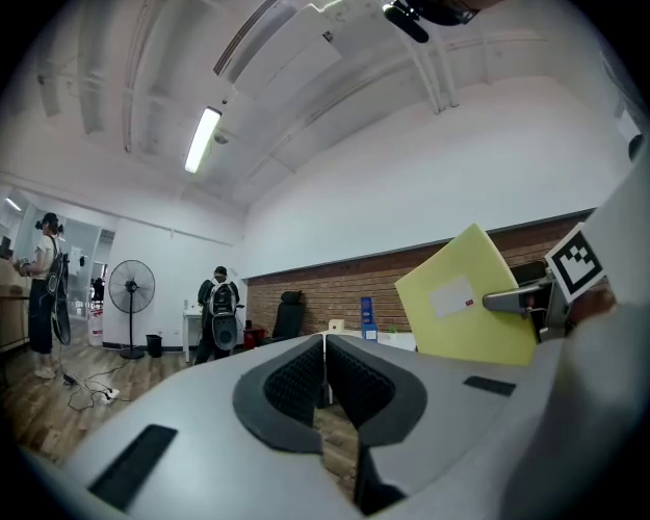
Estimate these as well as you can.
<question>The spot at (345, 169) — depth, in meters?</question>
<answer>1.683 meters</answer>
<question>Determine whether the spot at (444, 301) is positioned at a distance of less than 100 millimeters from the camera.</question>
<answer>no</answer>
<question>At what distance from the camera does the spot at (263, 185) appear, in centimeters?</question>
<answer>270.9 centimeters</answer>
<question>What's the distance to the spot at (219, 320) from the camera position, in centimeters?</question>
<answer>156.7 centimeters</answer>
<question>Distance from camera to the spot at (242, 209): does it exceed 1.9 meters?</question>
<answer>yes</answer>
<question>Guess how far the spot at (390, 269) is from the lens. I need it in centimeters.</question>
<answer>132.2 centimeters</answer>
